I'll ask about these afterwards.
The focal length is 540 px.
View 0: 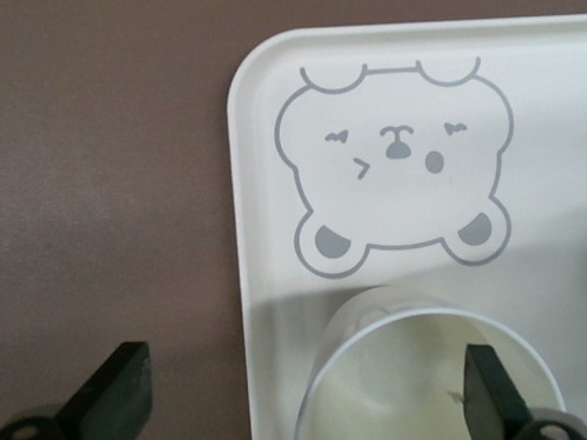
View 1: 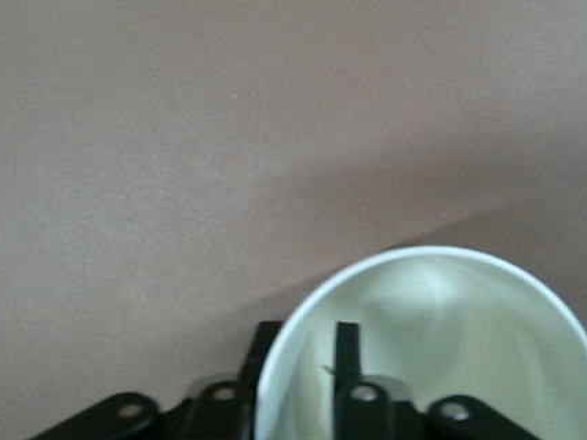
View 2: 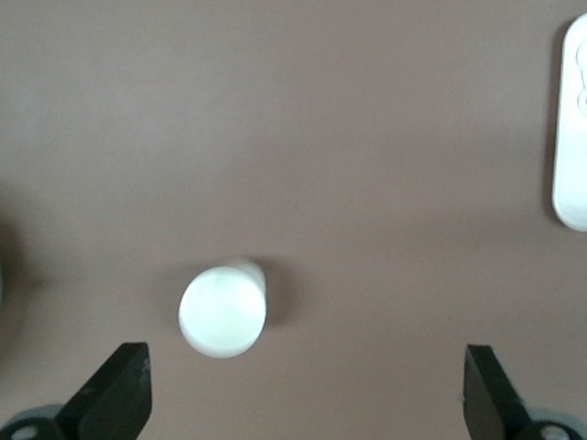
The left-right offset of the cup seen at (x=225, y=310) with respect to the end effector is 0.096 meters to the left.
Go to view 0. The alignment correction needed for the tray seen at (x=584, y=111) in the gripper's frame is 0.118 meters to the right and 0.082 meters up.
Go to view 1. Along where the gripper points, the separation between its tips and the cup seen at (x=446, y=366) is 0.016 meters.
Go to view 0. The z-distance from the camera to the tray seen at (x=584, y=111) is 0.235 meters.
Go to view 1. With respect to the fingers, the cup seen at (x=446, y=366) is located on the right.
